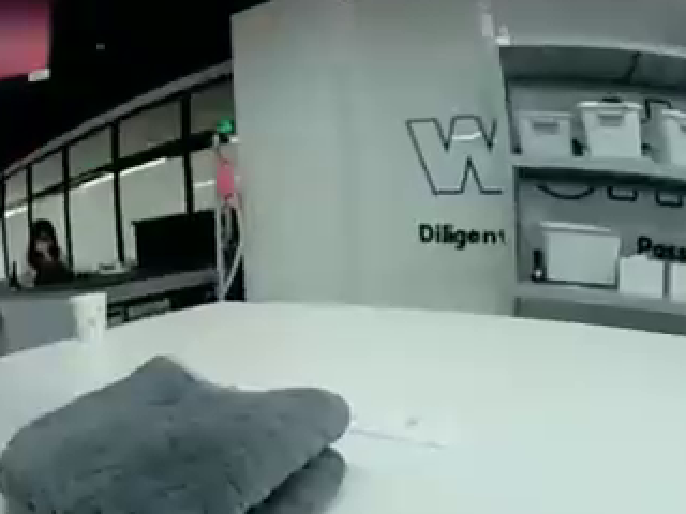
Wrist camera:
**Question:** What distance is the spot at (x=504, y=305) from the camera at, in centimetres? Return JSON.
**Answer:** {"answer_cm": 248.6}

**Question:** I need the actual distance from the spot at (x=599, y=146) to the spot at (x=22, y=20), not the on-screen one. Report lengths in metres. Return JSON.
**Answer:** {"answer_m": 1.978}

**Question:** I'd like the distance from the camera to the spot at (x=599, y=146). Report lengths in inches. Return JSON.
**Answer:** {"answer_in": 67.4}

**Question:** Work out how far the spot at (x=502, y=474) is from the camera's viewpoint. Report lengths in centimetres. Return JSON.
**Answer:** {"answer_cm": 28.3}

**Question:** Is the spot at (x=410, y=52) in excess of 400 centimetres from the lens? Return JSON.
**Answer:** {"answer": false}

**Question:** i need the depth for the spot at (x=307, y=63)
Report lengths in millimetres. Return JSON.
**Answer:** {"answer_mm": 2756}

